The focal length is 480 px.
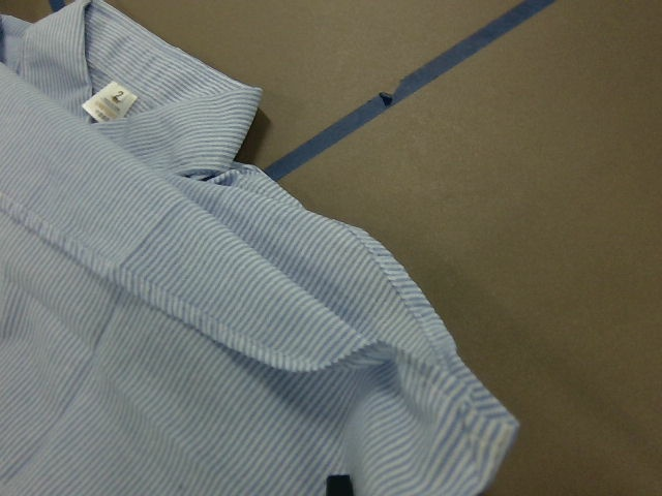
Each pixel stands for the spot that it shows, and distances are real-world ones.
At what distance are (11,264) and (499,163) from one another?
21.7 cm

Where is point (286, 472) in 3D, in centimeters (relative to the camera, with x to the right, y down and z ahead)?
(-1.6, 7.8, 16.5)

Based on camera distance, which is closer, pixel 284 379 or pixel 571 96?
pixel 284 379

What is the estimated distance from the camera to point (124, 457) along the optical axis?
178 millimetres

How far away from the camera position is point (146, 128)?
0.826 feet

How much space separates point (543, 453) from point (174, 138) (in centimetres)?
21.0

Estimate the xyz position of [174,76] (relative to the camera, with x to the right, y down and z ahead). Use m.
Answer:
(-0.086, -0.092, 0.260)

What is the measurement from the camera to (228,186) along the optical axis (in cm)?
21.0

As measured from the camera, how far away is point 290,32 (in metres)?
0.255

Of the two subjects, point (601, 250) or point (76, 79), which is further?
point (76, 79)

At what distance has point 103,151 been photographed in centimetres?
21.0

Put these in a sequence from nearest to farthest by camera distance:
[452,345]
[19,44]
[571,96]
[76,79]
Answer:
[452,345] → [571,96] → [76,79] → [19,44]

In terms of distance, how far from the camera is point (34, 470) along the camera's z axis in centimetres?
18.3

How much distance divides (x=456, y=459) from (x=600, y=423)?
53mm

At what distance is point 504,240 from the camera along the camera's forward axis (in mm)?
187

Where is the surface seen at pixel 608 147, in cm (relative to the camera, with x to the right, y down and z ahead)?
(11.0, -4.0, 19.0)

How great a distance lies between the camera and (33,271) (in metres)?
0.208

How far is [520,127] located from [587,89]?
0.032m

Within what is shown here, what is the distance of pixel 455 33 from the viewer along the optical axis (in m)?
0.226

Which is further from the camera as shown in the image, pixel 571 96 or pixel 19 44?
pixel 19 44

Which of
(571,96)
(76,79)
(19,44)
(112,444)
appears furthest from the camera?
(19,44)

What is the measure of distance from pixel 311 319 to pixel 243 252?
0.124 feet

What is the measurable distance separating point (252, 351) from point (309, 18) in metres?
0.182
